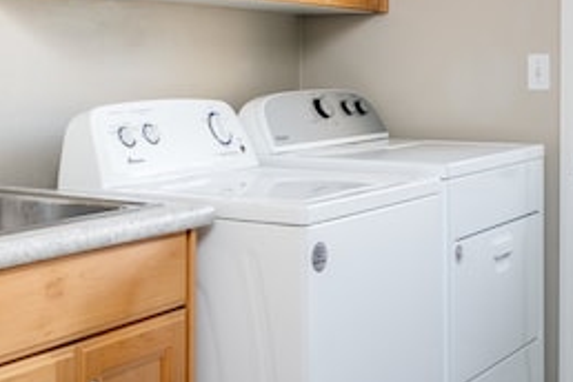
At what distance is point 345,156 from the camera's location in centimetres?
301

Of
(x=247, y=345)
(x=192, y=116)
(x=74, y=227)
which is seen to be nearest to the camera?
(x=74, y=227)

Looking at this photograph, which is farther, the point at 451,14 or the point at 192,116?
the point at 451,14

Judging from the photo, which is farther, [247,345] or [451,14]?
[451,14]

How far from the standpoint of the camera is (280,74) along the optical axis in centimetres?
369

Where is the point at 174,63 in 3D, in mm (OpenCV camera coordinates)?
(-326, -371, 3083)

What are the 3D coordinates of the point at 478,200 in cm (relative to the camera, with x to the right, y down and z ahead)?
(51, 2, 293)

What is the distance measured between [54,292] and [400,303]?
3.19 ft

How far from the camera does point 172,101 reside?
106 inches

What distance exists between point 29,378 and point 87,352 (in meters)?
0.15

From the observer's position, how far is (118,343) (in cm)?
194

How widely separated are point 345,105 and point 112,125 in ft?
3.91

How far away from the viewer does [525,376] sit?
332 centimetres

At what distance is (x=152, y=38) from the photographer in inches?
118

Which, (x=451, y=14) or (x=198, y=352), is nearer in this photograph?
(x=198, y=352)

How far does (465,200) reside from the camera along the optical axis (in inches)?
112

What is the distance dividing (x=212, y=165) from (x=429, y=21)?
120cm

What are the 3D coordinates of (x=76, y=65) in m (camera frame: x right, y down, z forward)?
(-0.54, -0.32, 2.69)

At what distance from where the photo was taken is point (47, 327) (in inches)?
69.6

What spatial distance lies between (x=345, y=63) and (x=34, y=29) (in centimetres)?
145

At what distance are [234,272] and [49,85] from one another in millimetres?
769

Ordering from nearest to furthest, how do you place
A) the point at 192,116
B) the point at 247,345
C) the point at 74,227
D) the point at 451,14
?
the point at 74,227
the point at 247,345
the point at 192,116
the point at 451,14

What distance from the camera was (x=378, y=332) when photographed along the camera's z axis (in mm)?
2409
